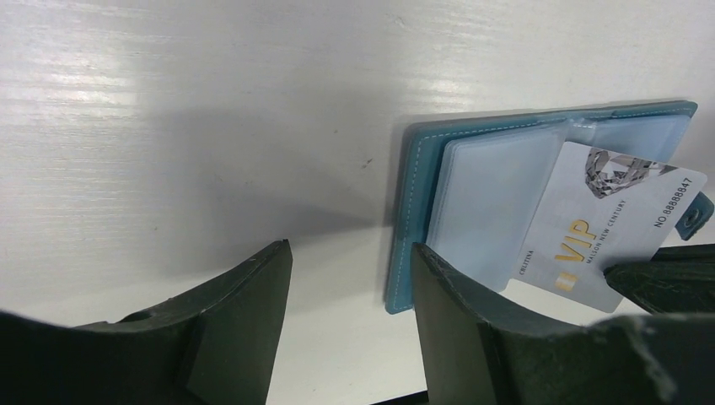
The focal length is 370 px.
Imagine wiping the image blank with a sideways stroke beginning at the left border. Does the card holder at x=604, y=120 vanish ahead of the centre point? no
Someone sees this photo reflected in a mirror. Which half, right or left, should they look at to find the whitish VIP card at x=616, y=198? left
